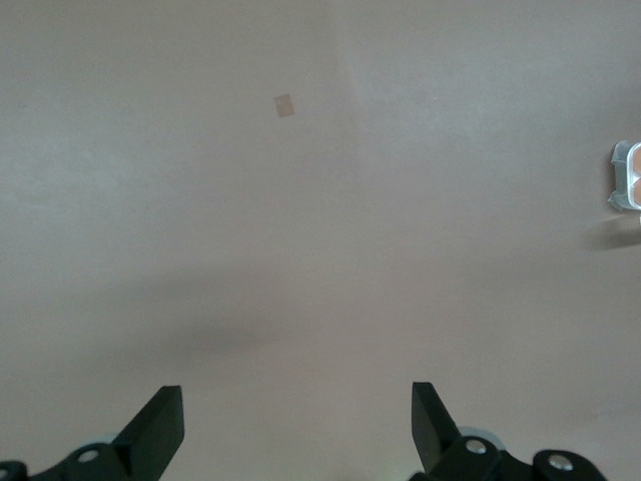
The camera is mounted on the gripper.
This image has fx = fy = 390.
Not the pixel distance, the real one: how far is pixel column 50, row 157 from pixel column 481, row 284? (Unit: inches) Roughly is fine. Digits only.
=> 27
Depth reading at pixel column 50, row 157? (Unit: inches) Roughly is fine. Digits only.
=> 22
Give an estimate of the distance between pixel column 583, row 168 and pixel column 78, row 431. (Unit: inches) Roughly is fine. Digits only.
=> 36
